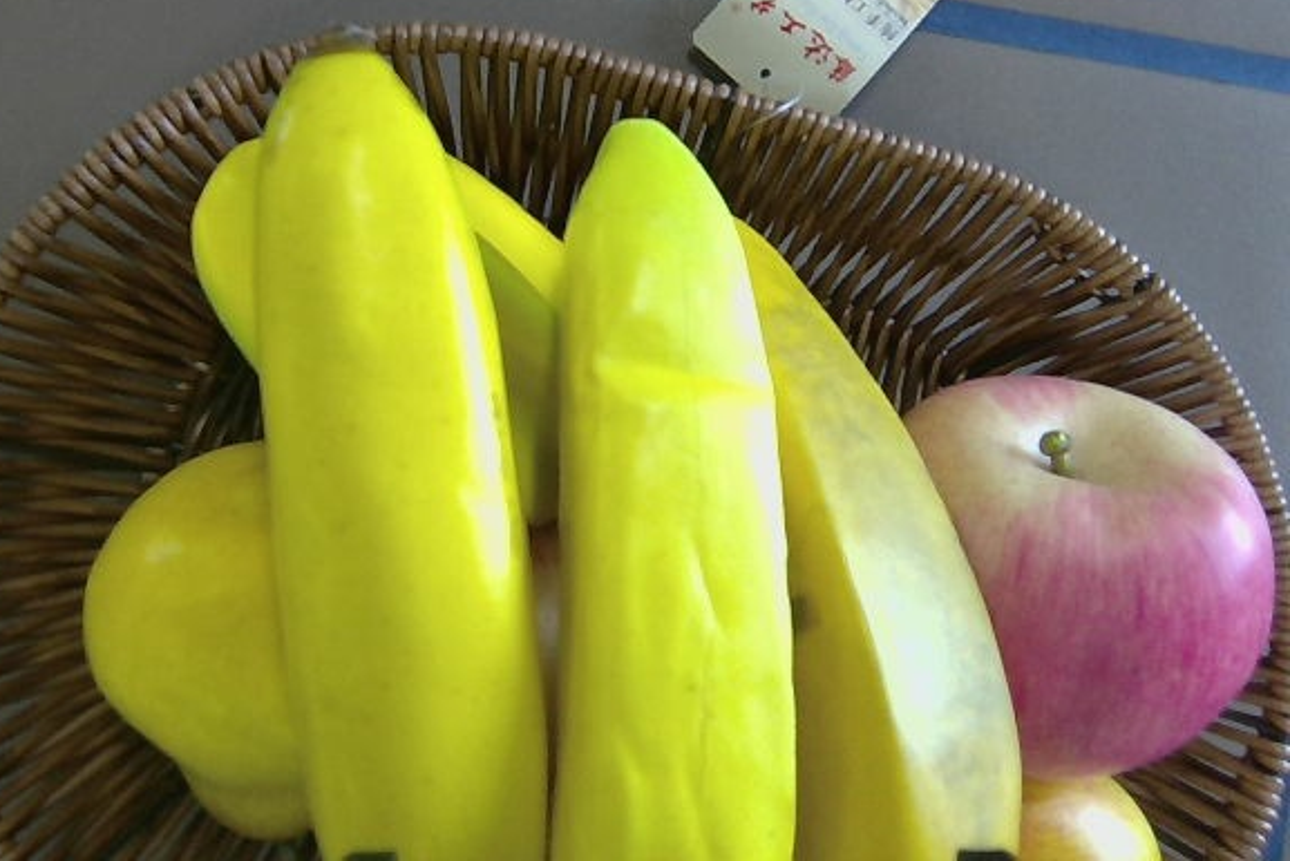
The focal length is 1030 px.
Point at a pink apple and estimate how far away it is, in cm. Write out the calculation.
Location: (1123, 564)
Opposite edges: (1054, 379), (1180, 745)
Size in pixels = sqrt((1180 - 1054)^2 + (745 - 379)^2) = 387 px
Real size: about 7.5 cm
Distance from the camera = focal length * real size / size in pixels = 1030 * 7.5 / 387 = 20.0 cm
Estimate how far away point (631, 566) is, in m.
0.158
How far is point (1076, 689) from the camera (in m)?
0.188
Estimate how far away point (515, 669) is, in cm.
16.0
